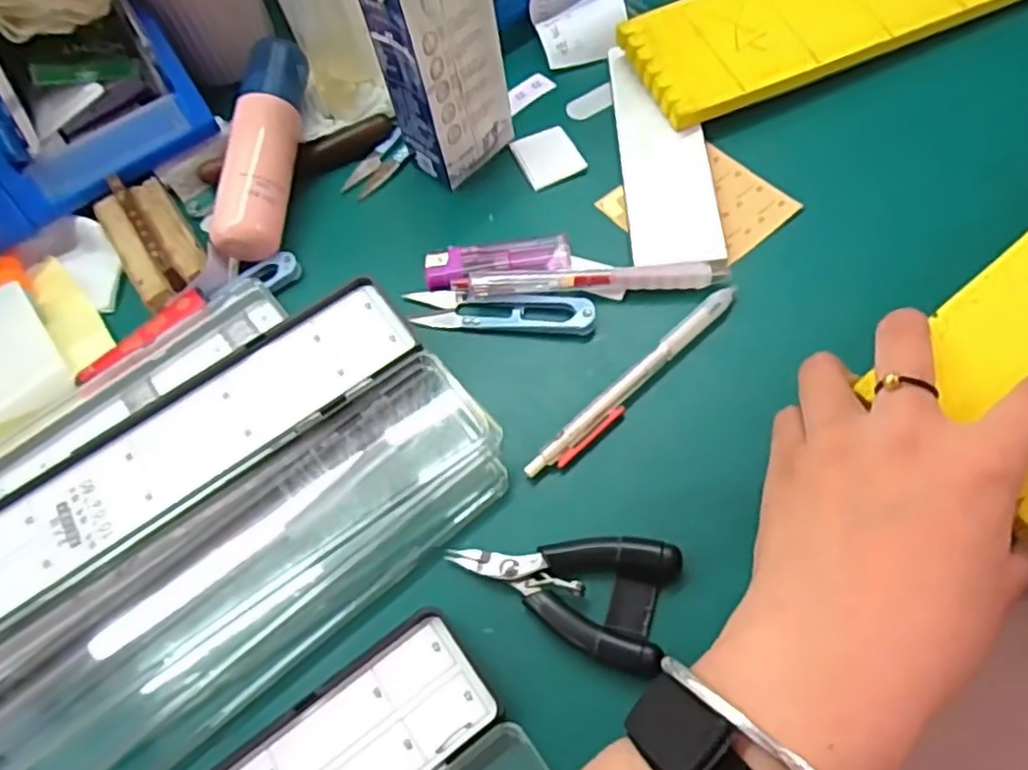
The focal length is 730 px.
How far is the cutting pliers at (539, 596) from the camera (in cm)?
31.1
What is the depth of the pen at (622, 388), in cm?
35.3
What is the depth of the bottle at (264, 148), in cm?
42.5
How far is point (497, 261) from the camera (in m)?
0.386
